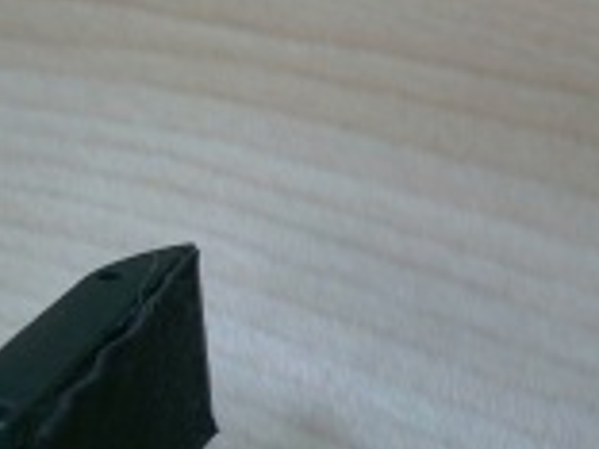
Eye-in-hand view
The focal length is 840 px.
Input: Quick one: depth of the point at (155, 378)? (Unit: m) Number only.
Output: 0.085
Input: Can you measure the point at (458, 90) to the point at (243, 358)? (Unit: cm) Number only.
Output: 5.4
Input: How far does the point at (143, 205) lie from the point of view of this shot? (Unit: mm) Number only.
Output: 141
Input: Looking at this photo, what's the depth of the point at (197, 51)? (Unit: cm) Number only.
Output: 15.3
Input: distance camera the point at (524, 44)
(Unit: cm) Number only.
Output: 13.6
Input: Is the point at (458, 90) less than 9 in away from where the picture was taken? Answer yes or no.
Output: yes
